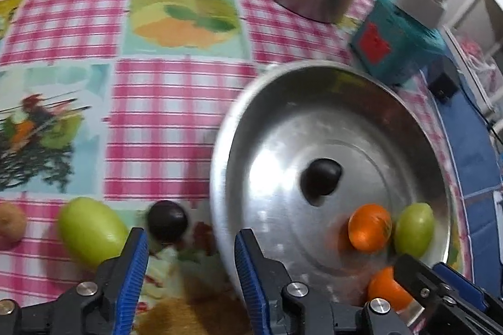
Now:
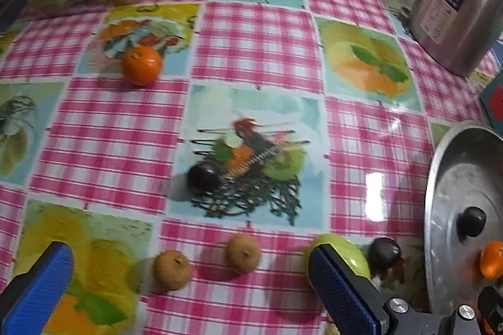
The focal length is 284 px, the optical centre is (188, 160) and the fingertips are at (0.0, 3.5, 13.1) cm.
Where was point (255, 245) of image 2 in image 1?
[15, 212]
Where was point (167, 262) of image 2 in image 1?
out of view
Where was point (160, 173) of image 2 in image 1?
out of view
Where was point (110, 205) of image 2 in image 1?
out of view
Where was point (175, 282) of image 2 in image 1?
out of view
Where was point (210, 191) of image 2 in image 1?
out of view
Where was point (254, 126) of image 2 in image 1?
[40, 100]
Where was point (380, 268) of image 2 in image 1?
[167, 236]
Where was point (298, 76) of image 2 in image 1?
[92, 45]
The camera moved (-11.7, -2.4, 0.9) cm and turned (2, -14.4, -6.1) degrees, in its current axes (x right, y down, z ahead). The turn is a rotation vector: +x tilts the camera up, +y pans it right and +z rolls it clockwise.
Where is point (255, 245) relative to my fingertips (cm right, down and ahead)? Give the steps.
Match in image 1: (15, 212)
Lens distortion: too large to triangulate
Depth ≈ 17.1 cm
Right of the camera ≈ 4.2 cm
Down from the camera ≈ 5.4 cm
Offset = (right, down, depth) - fingertips = (4.2, 5.4, 17.1) - (0.0, 3.5, 13.1) = (4.2, 1.9, 4.0) cm
Would closing now pinch that exact spot? no
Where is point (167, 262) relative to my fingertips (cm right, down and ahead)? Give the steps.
Match in image 1: out of view, so can't triangulate
Depth ≈ 16.8 cm
Right of the camera ≈ -1.3 cm
Down from the camera ≈ 6.3 cm
Offset = (right, down, depth) - fingertips = (-1.3, 6.3, 16.8) - (0.0, 3.5, 13.1) = (-1.3, 2.8, 3.7) cm
Would closing now pinch that exact spot? no
